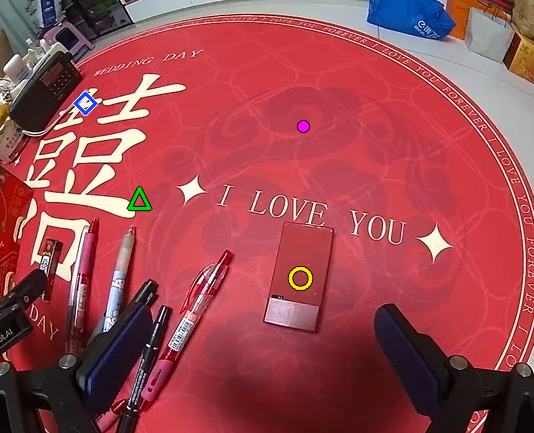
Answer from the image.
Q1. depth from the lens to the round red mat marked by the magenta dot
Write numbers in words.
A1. Twenty-two centimetres

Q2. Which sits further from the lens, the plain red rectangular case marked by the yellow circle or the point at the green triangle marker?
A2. The point at the green triangle marker

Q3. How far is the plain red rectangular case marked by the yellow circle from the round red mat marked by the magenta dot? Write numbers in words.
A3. Thirteen centimetres

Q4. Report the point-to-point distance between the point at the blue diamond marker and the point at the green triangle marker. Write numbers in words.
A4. Twenty-seven centimetres

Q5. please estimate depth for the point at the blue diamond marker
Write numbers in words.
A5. Thirty-four centimetres

